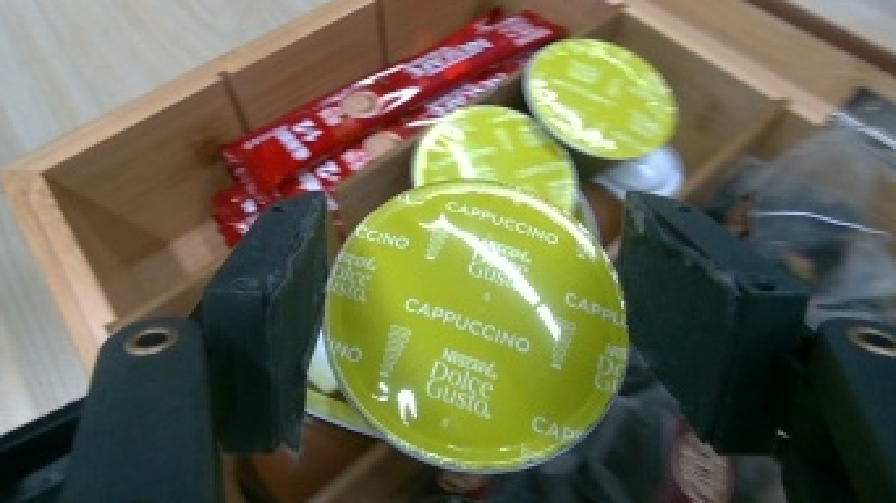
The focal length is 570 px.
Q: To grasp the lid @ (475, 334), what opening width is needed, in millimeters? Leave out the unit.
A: 44
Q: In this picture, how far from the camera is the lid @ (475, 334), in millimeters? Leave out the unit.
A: 80
